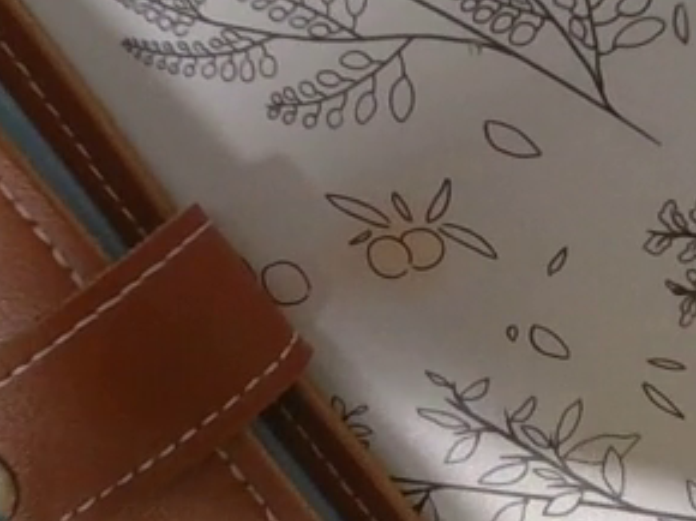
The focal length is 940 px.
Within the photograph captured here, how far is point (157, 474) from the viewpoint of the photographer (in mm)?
97

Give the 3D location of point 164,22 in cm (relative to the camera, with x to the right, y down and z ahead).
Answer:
(-2.1, -2.7, 10.4)

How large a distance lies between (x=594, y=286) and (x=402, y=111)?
0.029m

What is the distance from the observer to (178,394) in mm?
96

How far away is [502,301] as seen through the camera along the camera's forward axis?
0.355 ft

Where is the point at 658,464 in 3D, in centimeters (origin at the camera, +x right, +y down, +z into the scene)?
(3.5, 2.3, 11.2)

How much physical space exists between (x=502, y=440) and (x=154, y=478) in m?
0.042

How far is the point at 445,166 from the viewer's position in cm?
10.5

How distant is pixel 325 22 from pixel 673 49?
3.6 cm

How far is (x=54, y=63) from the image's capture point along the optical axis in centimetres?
10.2

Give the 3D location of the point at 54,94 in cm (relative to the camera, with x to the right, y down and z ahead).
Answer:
(-3.3, -1.9, 10.3)

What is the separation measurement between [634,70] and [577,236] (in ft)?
0.061

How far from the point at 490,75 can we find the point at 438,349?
3.2 centimetres

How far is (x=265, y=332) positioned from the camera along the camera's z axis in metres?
0.097

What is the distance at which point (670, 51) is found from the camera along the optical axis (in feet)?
0.321

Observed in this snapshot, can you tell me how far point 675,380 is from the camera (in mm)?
108

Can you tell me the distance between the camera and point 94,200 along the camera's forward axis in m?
0.104
